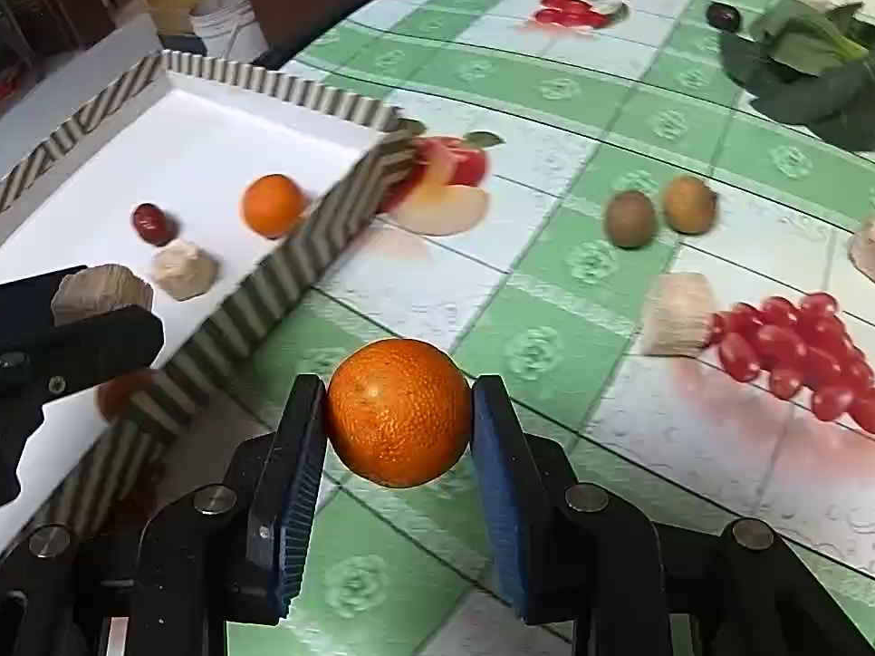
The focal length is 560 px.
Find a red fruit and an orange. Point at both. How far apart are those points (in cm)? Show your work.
Red fruit: at (833, 399), depth: about 14.9 cm
Orange: at (400, 407), depth: about 10.7 cm
Difference across the image: about 16.0 cm
Depth difference = 14.9 - 10.7 = 4.2 cm
Straight-line distance = sqrt(difference across the image^2 + depth difference^2) = sqrt(16.0^2 + 4.2^2) = 16.5 cm
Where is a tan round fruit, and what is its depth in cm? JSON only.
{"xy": [687, 202], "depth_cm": 20.2}
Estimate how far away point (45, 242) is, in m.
0.31
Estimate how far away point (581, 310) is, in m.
0.21
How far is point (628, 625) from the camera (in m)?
0.05
